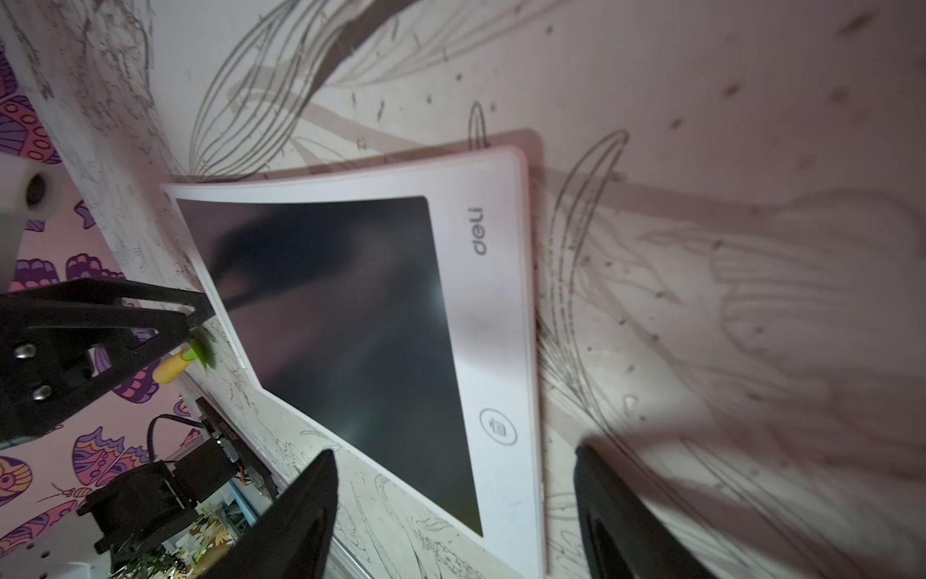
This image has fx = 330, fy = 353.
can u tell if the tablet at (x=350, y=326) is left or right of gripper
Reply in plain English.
Horizontally, the tablet at (x=350, y=326) is offset from the gripper to the left.
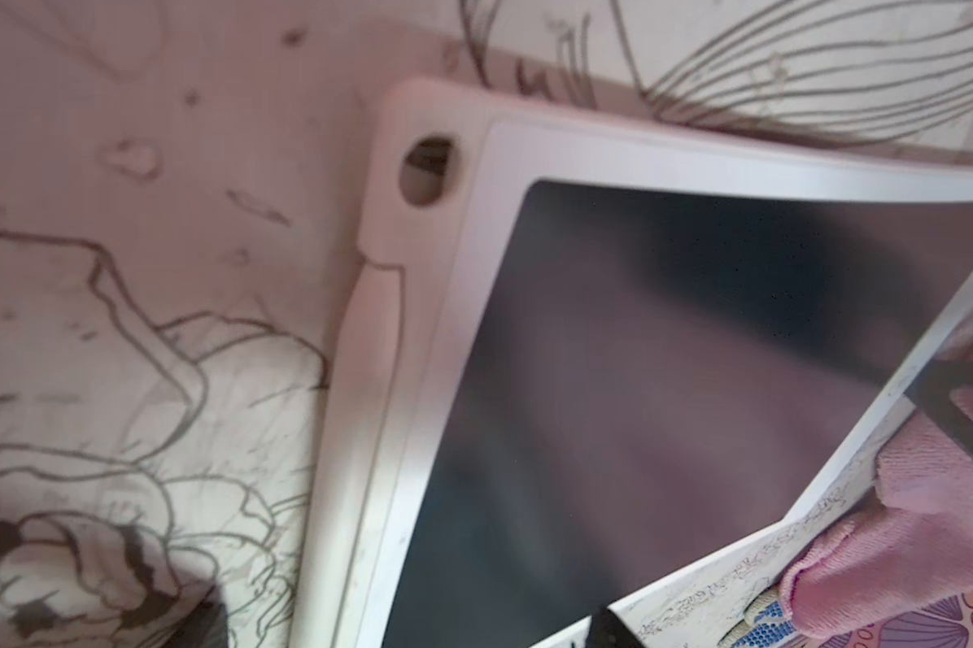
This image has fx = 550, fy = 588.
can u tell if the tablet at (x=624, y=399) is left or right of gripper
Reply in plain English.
Horizontally, the tablet at (x=624, y=399) is offset from the gripper to the right.
